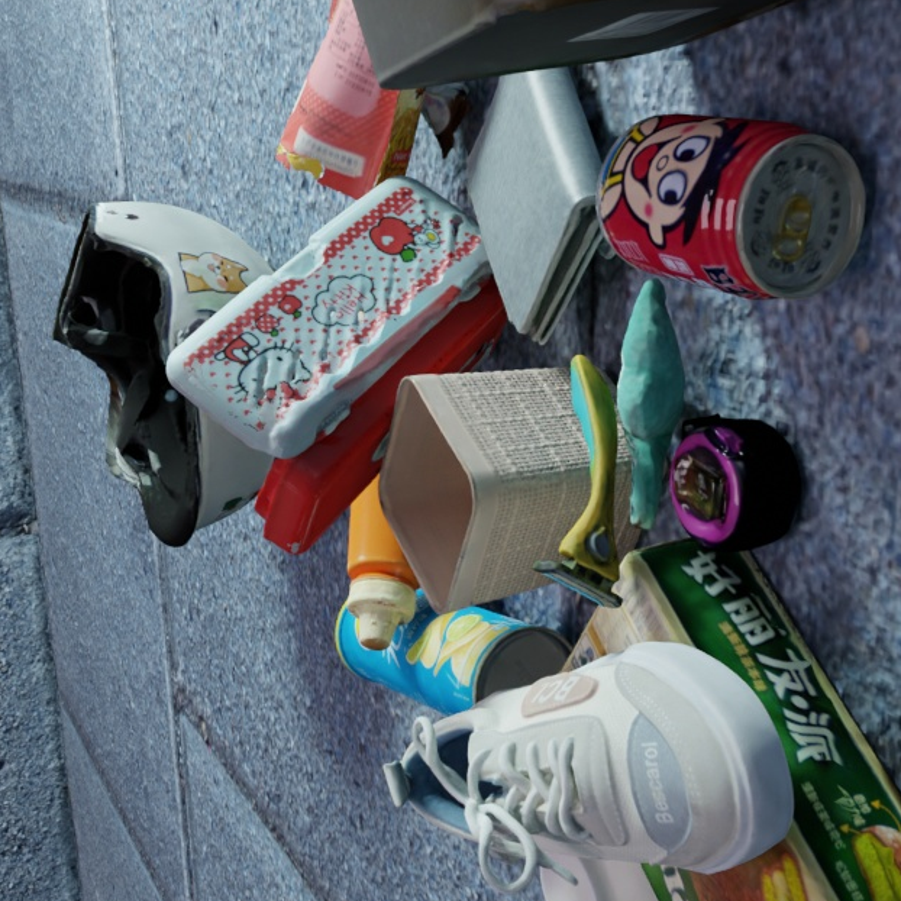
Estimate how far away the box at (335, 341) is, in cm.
70.2
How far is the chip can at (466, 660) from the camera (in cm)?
82.0
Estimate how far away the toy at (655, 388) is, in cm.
58.9
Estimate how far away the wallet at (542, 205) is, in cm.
67.0
